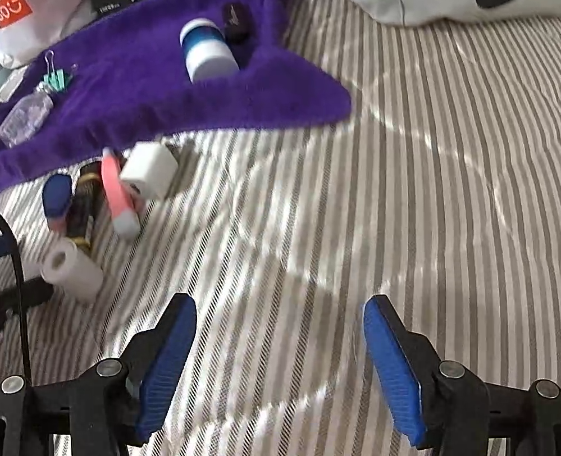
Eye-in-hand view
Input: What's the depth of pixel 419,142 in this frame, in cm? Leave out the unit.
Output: 19.0
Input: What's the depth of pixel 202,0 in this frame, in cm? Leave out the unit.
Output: 31.4
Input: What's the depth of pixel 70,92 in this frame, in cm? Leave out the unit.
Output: 31.8
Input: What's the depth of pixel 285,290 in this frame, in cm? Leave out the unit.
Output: 16.7
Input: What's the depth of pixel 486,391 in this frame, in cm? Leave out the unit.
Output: 6.4
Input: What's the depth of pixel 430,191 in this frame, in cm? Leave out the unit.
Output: 17.4
